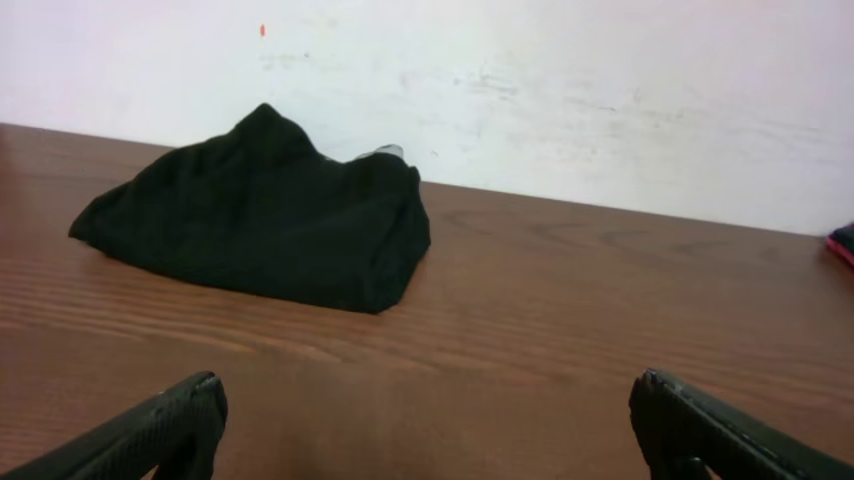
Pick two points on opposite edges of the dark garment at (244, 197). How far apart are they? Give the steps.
True size ≈ 28.2 cm
Opposite edges: (142, 170), (427, 246)
Apparent size = √((427 - 142)² + (246 - 170)²) = 295 px
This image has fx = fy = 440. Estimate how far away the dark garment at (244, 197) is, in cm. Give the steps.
Distance = focal length · true size / apparent size = 440 · 28.2 / 295 = 42.1 cm
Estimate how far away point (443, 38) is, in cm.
52.8
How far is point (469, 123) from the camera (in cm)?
58.1
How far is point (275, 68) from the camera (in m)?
0.543
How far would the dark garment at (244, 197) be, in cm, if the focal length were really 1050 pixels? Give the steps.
Distance = focal length · true size / apparent size = 1050 · 28.2 / 295 = 100.4 cm
